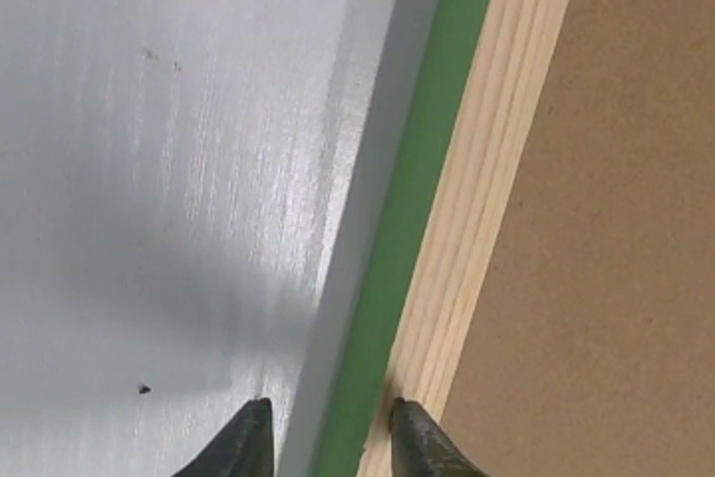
Tell me how much farther the gripper must advance to line up with the green bar at pixel [433, 76].
A) 15.4 cm
B) 6.9 cm
C) 4.6 cm
D) 10.3 cm

C) 4.6 cm

what sideways move puts the gripper in line with the green bar at pixel [433, 76]?

Right 2.0 cm

